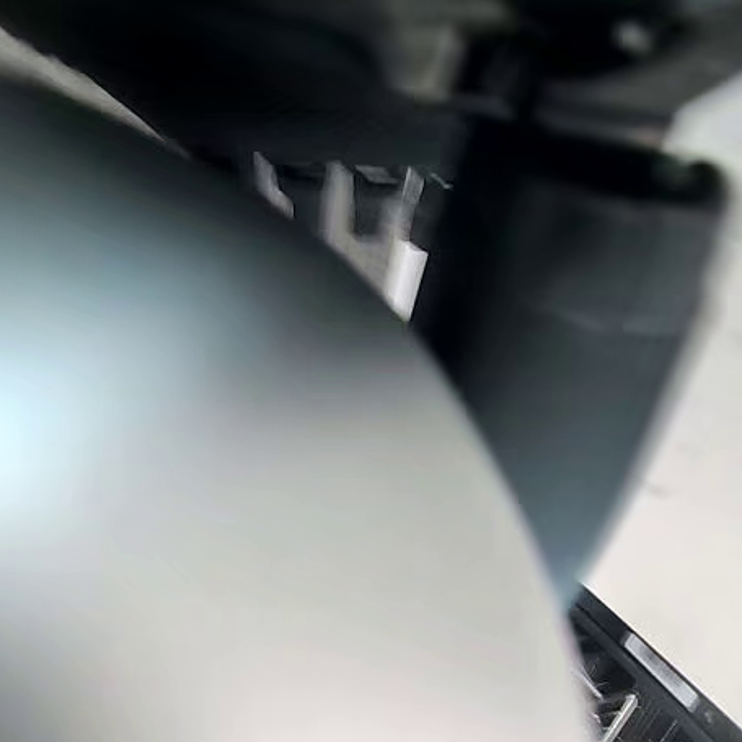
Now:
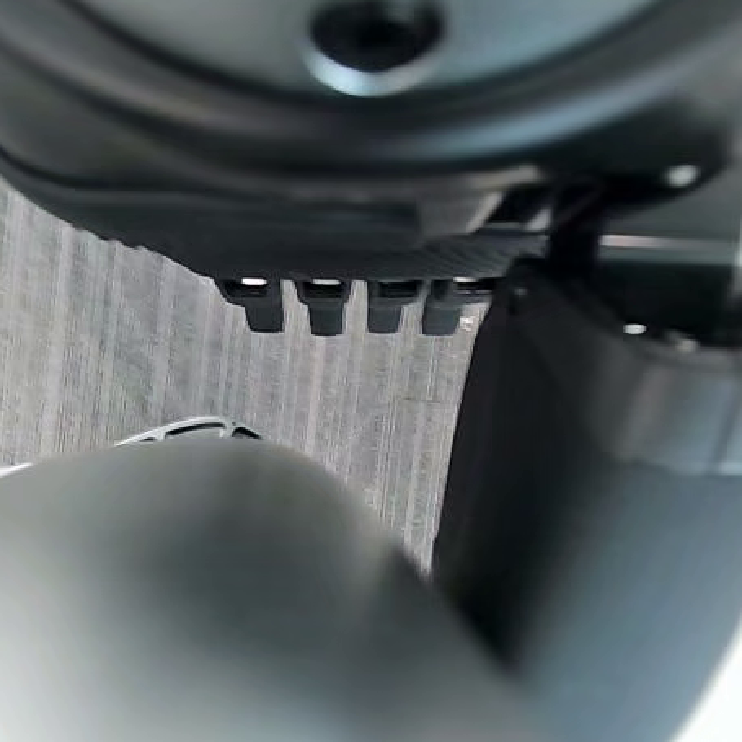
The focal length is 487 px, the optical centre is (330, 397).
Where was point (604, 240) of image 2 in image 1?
moved
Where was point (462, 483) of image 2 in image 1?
on the gripper
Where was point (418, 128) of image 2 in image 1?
moved
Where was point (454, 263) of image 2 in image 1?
on the gripper
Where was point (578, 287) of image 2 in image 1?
on the gripper
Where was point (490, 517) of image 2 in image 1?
on the gripper
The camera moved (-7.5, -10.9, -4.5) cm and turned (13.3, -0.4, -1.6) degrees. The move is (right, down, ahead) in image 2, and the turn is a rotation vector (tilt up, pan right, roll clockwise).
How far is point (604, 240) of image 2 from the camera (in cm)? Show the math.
In image 1: it moved, so can't triangulate
Estimated depth ≈ 5.1 cm
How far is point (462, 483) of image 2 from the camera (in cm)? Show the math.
In image 1: it moves with the camera, so can't triangulate
Estimated depth ≈ 6.4 cm
